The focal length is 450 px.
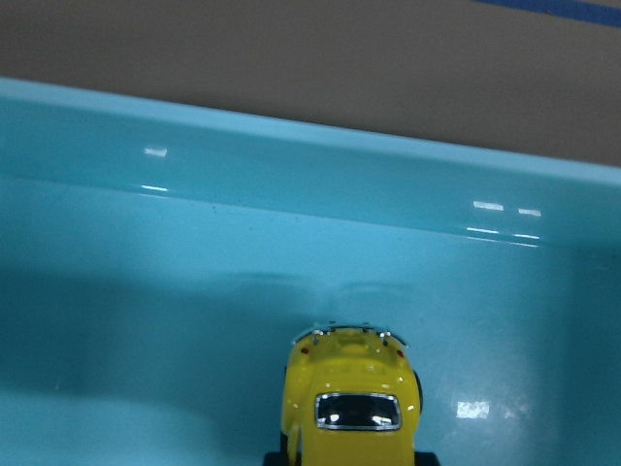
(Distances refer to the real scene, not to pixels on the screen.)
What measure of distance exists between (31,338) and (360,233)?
14.9 centimetres

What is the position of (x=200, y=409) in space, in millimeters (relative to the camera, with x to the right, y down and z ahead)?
(-48, 77, 193)

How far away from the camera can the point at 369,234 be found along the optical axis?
0.669ft

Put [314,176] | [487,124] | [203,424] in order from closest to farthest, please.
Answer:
[314,176], [203,424], [487,124]

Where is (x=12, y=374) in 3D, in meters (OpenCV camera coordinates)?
(-0.127, 0.061, 0.189)

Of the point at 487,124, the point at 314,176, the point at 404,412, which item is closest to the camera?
the point at 404,412

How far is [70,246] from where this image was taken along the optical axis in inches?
7.65

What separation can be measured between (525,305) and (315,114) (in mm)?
131

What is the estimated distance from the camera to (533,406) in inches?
8.01

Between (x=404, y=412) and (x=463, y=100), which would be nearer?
(x=404, y=412)

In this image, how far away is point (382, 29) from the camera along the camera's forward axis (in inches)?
8.47

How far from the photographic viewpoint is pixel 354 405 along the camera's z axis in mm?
127

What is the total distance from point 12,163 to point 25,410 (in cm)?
10.3

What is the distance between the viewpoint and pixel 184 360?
7.64 inches

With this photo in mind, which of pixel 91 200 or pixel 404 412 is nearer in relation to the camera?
pixel 404 412

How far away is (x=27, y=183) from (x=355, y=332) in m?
0.16

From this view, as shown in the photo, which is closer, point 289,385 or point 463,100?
point 289,385

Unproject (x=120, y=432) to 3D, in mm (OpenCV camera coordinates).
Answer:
(-81, 86, 190)

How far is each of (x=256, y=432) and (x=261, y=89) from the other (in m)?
0.15

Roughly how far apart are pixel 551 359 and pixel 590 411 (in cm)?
3.0

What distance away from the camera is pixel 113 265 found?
0.640 feet

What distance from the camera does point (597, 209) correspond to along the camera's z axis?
0.16 metres

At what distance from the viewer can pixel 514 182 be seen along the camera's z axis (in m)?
0.14
